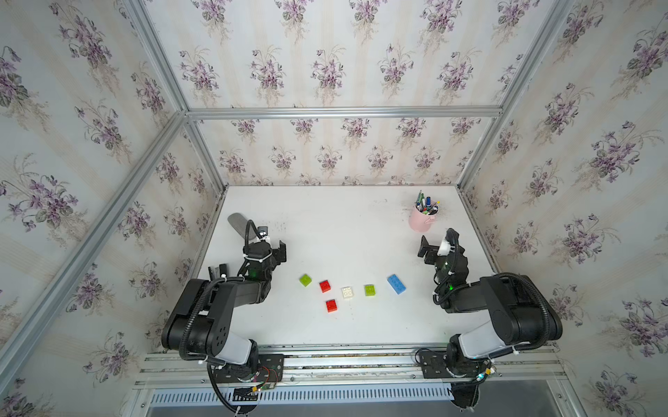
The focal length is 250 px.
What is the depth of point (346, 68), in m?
0.876
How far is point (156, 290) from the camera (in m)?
0.814
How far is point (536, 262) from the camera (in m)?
0.851
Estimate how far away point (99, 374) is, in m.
0.618
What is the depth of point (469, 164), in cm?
117.3
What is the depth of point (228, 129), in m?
1.023
